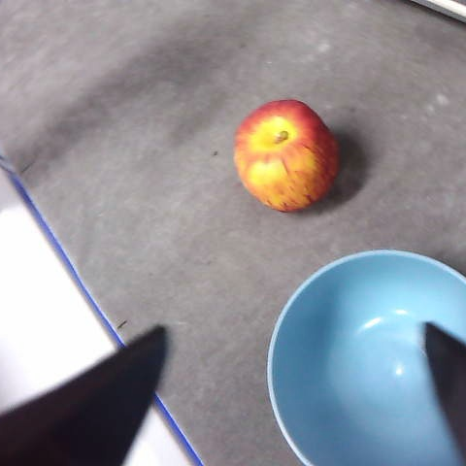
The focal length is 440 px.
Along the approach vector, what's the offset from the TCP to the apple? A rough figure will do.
174 mm
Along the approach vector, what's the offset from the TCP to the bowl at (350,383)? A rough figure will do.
112 mm
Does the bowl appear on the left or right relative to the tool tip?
right
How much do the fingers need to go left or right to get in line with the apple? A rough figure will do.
6 mm left
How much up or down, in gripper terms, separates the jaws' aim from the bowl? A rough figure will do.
112 mm down
